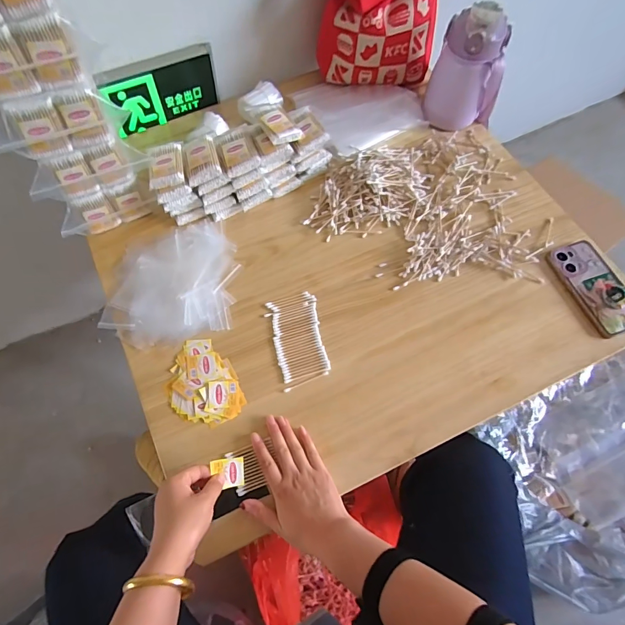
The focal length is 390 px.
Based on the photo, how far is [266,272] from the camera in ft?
2.146

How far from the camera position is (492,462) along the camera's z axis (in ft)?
1.827

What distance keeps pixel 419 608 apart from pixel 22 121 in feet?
2.350

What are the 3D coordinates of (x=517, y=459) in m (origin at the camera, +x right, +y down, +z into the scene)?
(0.481, 0.352, 0.925)

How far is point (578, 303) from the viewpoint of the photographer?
64.2 cm

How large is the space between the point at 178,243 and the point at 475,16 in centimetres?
59.8

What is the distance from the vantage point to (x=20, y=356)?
1.036 metres

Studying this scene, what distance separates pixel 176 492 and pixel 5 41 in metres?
0.549

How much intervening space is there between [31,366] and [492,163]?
1238mm

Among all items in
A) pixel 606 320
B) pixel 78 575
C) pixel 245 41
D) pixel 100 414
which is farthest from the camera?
pixel 100 414

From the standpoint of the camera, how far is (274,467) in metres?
0.491

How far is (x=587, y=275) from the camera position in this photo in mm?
656

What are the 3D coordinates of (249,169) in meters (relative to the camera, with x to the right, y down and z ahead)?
(-0.107, -0.229, 0.650)

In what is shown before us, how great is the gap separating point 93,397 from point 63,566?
631 millimetres

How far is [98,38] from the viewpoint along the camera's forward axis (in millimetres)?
655

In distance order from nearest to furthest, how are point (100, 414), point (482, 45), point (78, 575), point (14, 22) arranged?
1. point (14, 22)
2. point (78, 575)
3. point (482, 45)
4. point (100, 414)

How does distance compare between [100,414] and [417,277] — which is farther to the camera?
[100,414]

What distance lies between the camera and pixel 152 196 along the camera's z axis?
0.668 meters

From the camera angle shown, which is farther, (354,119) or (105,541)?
(354,119)

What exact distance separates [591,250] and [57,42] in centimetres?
82.2

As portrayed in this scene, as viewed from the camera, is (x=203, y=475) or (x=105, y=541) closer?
(x=203, y=475)

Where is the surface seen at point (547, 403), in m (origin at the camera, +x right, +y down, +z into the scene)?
(0.567, 0.228, 0.969)

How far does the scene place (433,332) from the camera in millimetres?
606
